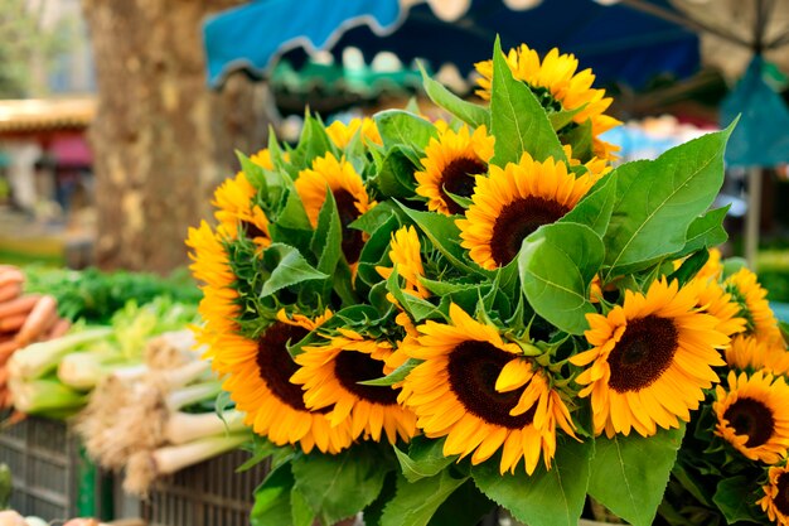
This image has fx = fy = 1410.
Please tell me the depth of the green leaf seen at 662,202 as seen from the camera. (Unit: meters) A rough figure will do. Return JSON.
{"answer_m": 1.3}

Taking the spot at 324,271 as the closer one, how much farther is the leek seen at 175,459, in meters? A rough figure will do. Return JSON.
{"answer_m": 0.4}

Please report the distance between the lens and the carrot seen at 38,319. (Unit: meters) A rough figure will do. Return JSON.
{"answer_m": 2.1}

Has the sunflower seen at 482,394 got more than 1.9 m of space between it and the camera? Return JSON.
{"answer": false}

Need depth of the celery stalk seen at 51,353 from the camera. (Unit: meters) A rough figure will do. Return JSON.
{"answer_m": 2.0}

